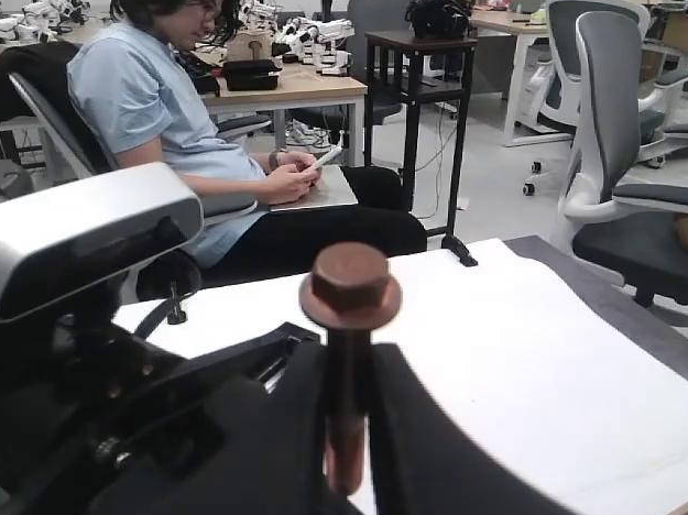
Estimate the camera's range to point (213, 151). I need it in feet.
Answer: about 4.1 feet
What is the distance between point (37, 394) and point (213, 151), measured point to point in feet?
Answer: about 3.8 feet
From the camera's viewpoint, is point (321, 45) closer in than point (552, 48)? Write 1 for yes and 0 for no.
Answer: 1
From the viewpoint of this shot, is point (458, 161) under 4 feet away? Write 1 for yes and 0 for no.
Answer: 0
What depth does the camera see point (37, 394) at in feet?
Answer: about 0.6 feet
